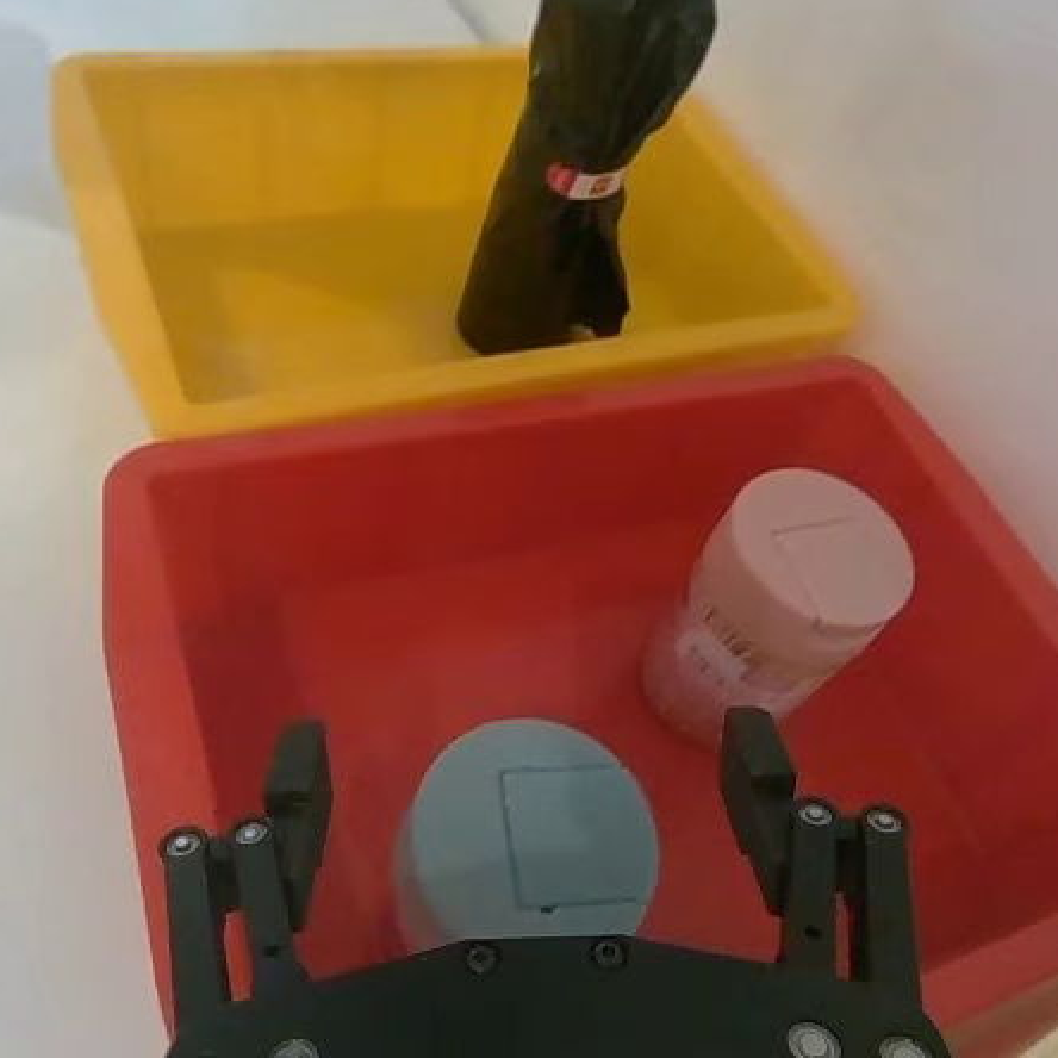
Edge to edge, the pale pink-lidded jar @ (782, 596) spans 5 cm.
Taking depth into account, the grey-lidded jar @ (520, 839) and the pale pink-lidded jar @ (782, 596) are 9 cm apart.
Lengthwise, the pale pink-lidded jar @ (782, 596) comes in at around 9 cm.
